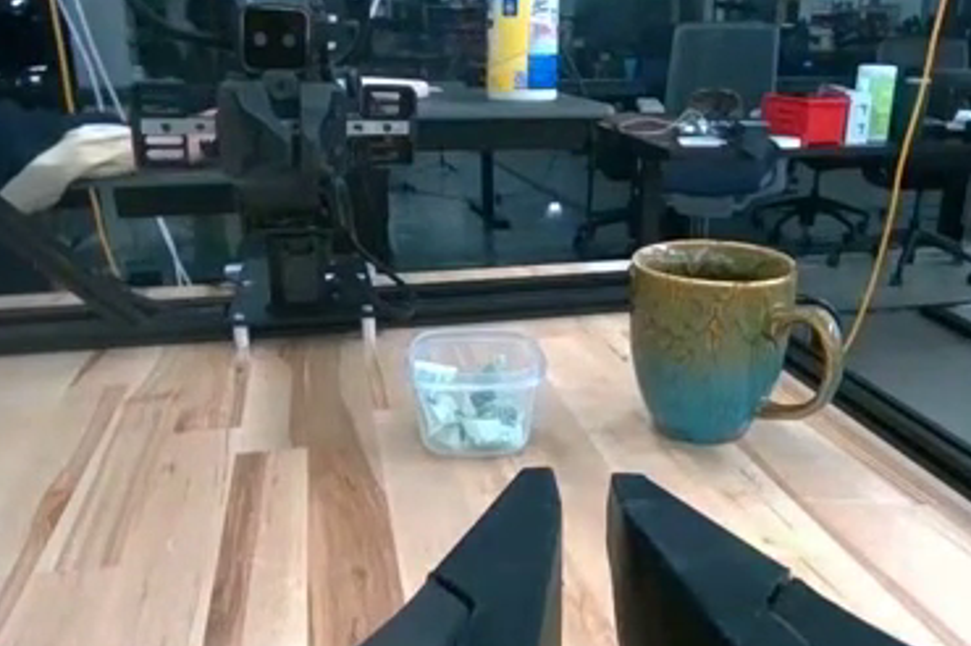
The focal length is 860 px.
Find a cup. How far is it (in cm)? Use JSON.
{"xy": [717, 311], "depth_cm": 49.3}
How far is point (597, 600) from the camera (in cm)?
40.2
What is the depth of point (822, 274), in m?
3.582
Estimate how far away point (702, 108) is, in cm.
282.8
